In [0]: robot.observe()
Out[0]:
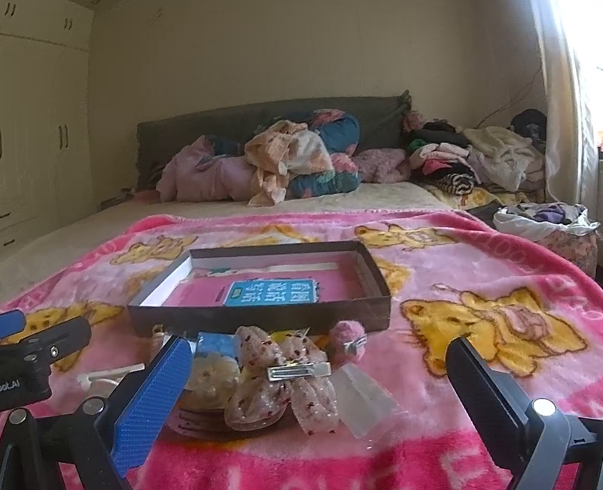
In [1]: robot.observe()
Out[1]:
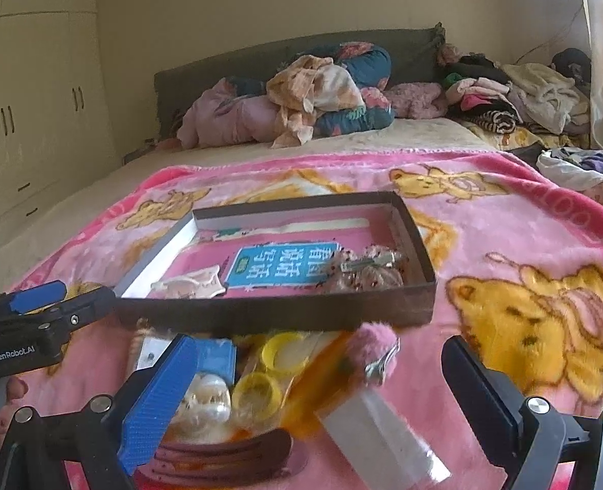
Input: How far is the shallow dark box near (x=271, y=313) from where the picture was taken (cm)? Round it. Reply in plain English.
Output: Along the camera's viewing axis, the shallow dark box near (x=271, y=313) is 24 cm out.
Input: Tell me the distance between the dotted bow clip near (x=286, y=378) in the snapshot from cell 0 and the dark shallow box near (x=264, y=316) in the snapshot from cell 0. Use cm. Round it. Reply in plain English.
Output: Between the dotted bow clip near (x=286, y=378) in the snapshot from cell 0 and the dark shallow box near (x=264, y=316) in the snapshot from cell 0, the distance is 11 cm.
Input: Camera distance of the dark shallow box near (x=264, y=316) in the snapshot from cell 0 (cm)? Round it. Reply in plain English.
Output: Looking through the camera, the dark shallow box near (x=264, y=316) in the snapshot from cell 0 is about 32 cm away.
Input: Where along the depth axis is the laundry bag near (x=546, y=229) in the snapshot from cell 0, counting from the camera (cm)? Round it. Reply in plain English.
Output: The laundry bag near (x=546, y=229) in the snapshot from cell 0 is at a depth of 105 cm.
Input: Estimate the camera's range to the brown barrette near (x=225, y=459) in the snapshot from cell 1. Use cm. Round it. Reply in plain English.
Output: The distance from the camera to the brown barrette near (x=225, y=459) in the snapshot from cell 1 comes out to 15 cm.
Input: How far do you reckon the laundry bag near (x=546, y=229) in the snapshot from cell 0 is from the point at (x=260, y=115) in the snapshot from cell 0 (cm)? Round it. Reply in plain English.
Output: Measured in 3D, the distance from the laundry bag near (x=546, y=229) in the snapshot from cell 0 to the point at (x=260, y=115) in the snapshot from cell 0 is 197 cm.
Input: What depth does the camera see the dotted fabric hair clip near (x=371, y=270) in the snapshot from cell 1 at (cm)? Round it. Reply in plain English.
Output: The camera is separated from the dotted fabric hair clip near (x=371, y=270) in the snapshot from cell 1 by 26 cm.
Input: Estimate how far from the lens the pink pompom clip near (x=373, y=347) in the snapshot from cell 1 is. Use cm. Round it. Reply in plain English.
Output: In camera coordinates, the pink pompom clip near (x=373, y=347) in the snapshot from cell 1 has a depth of 19 cm.
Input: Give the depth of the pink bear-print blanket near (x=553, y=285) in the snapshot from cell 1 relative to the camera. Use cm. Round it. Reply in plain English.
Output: Seen from the camera, the pink bear-print blanket near (x=553, y=285) in the snapshot from cell 1 lies at a depth of 24 cm.
